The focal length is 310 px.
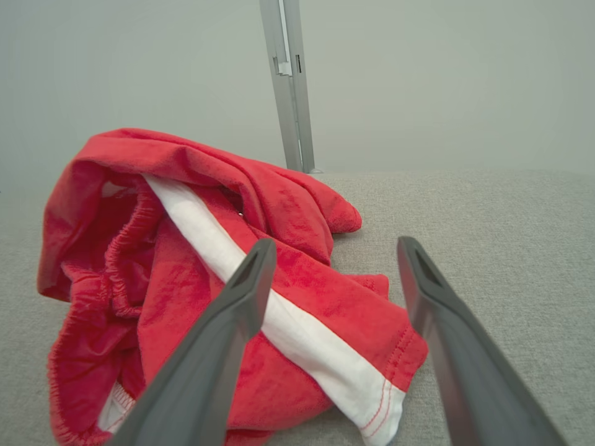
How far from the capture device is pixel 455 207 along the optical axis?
0.327 m

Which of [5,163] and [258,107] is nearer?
[258,107]

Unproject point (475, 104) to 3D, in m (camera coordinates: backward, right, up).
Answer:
(-0.616, 0.379, 0.252)

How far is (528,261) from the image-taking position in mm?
243

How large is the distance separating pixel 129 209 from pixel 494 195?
0.368 meters

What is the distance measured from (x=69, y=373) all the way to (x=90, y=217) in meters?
0.085

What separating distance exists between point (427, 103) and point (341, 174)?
34.3cm

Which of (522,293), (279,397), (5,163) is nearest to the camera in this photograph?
(279,397)

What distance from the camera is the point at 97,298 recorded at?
18.3cm

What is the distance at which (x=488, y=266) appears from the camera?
24.5 cm

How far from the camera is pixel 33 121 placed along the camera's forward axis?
2.855ft

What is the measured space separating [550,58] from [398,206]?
51.9 cm

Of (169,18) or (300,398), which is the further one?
(169,18)

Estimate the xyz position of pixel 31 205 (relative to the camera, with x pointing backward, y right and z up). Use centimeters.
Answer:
(-47.5, -39.0, 2.6)

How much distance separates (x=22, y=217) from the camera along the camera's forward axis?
442 millimetres

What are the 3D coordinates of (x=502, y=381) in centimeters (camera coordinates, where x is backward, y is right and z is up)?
(-5.6, 4.1, -3.2)

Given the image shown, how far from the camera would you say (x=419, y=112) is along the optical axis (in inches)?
25.64

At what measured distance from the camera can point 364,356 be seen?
0.159 m

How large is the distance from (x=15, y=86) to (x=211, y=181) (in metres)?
0.983

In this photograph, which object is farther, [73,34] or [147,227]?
[73,34]

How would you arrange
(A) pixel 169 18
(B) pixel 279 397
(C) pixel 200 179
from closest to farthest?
(B) pixel 279 397 → (C) pixel 200 179 → (A) pixel 169 18

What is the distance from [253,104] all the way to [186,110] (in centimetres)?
16.8

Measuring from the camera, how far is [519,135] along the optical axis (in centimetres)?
62.4
